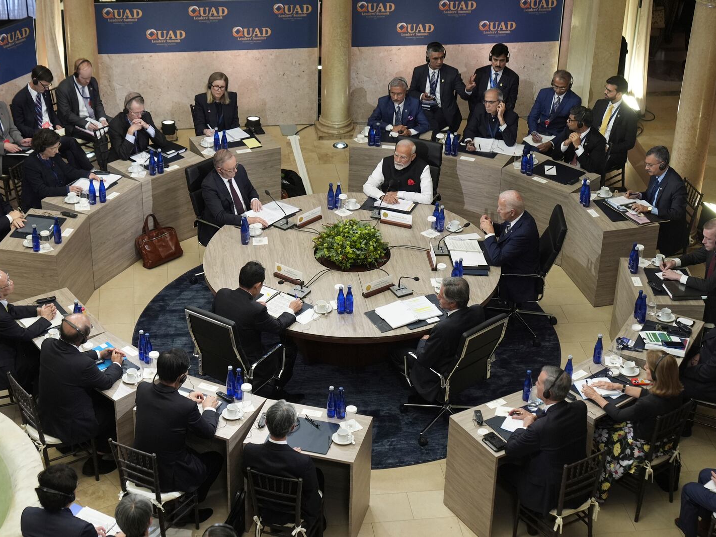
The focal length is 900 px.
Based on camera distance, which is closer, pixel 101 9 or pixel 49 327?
pixel 49 327

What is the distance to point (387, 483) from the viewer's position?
266 inches

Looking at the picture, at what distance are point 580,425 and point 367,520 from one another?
1692 mm

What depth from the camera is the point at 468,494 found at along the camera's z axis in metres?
6.28

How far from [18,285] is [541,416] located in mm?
4981

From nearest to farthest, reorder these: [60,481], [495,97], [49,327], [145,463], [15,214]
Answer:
[60,481] < [145,463] < [49,327] < [15,214] < [495,97]

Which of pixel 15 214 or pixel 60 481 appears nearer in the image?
pixel 60 481

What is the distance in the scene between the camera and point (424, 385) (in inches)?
276

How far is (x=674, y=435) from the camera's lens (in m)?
6.32

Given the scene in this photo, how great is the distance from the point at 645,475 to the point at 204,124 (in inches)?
255

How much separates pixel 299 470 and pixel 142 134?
5.43 meters

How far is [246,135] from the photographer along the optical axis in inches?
408

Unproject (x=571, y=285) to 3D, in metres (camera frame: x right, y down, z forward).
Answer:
(2.22, 0.17, 9.38)

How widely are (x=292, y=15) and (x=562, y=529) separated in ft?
27.5

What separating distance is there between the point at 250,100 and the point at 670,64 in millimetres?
7674

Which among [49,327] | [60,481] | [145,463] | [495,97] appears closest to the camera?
[60,481]

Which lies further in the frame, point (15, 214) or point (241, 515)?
point (15, 214)

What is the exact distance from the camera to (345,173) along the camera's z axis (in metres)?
11.5

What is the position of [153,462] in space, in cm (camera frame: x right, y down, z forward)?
(-127, 121, 558)

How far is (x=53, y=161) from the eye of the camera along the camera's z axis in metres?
8.94

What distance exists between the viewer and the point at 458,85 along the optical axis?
37.1ft

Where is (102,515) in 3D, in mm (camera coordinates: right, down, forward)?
(-1570, 1514, 5498)

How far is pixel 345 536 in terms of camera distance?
245 inches
